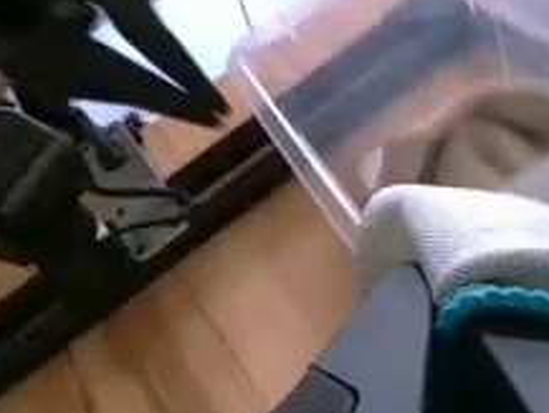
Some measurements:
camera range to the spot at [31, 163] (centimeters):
56.7
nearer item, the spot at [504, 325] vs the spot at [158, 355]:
spot at [504, 325]
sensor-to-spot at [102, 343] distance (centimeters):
64.3
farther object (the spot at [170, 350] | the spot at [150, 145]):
spot at [150, 145]
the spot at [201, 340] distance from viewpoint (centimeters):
60.0
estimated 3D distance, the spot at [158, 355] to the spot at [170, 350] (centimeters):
1.0
